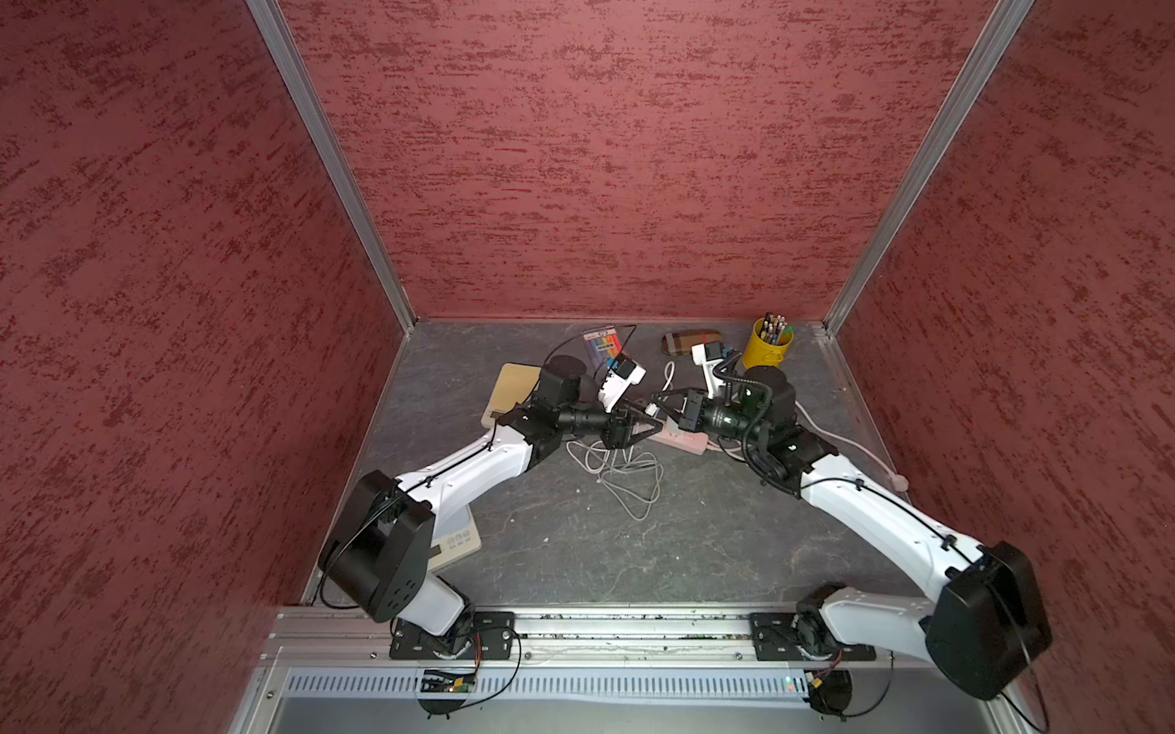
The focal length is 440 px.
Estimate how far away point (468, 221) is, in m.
1.022
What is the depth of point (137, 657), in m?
0.537
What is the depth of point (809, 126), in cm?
85.9
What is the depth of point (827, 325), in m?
1.256
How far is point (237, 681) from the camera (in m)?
0.689
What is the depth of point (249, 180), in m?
0.705
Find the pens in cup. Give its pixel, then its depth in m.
(775, 328), 0.995 m
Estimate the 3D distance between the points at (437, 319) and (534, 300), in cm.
30.0
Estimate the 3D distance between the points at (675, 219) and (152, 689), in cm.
113.3
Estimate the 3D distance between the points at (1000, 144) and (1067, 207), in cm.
18.0
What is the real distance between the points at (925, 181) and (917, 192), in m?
0.029
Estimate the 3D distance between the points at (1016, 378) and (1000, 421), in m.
0.080
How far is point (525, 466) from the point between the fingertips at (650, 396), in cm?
25.2
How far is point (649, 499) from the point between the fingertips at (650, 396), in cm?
26.2
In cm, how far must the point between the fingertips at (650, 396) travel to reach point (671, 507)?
28.4
